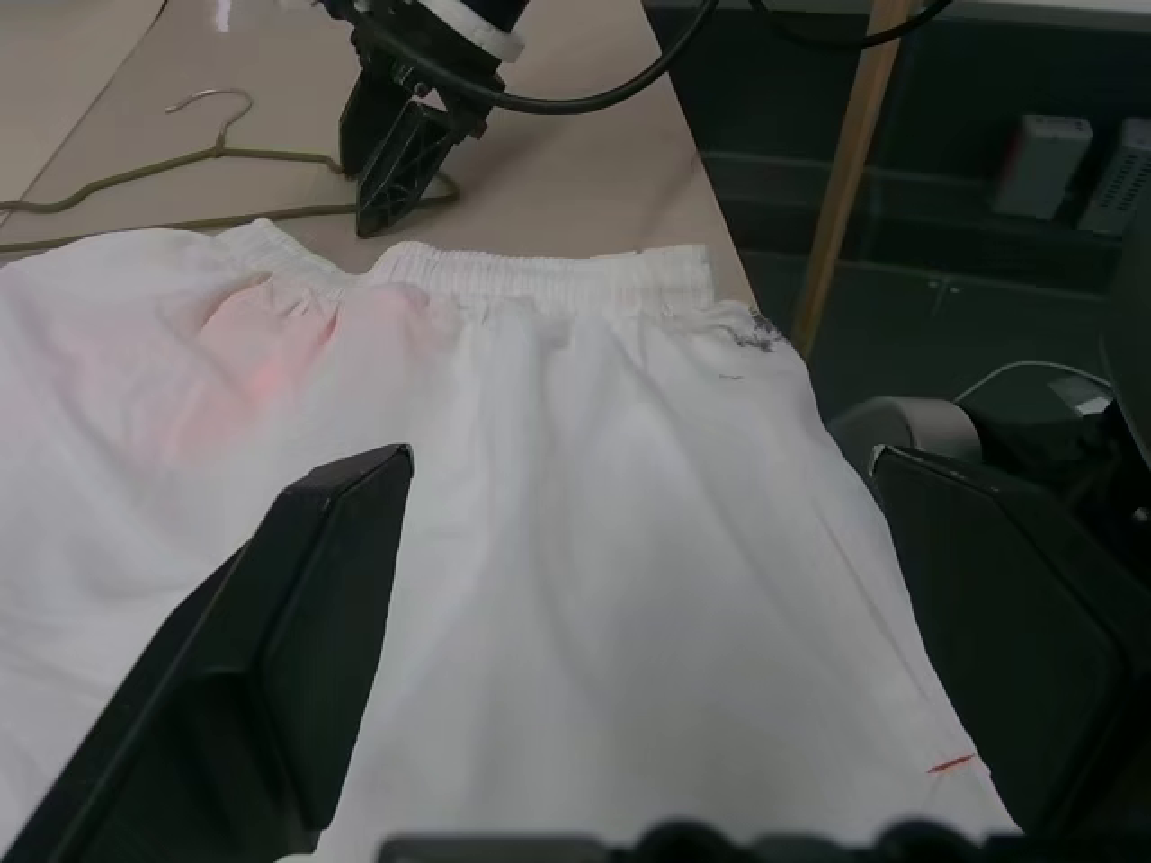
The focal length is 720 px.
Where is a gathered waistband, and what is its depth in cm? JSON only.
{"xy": [657, 279], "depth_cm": 29.5}
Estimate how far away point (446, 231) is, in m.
0.352
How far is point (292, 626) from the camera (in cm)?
6.4
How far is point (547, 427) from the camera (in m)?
0.250
